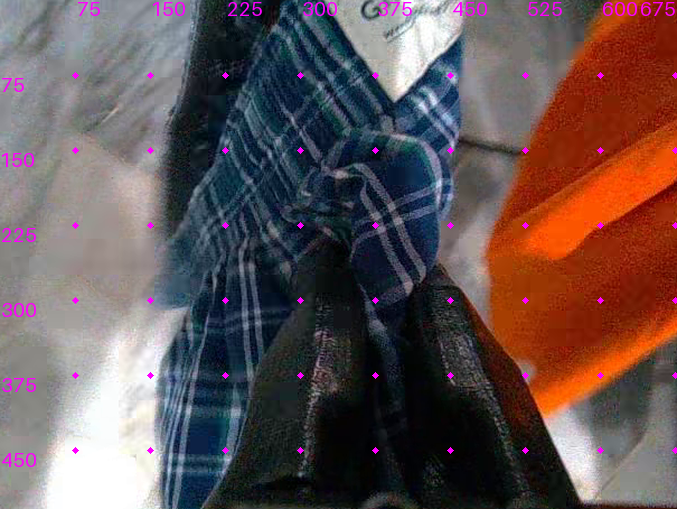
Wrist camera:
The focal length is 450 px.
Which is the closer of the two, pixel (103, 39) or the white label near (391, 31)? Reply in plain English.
That's the white label near (391, 31).

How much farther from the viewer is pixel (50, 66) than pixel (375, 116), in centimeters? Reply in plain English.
I'd say 85.7 cm.

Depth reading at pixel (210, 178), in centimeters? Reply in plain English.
14.5 cm.

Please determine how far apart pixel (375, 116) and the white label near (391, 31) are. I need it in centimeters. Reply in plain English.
I'd say 1.8 cm.

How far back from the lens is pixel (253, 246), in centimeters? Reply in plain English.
Roughly 12.0 cm.

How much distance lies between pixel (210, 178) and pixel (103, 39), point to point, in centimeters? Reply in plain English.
About 110.6 cm apart.

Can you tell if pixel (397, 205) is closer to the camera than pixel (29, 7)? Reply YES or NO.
YES

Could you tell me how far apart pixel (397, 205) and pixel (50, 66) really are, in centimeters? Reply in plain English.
Around 114.9 cm.

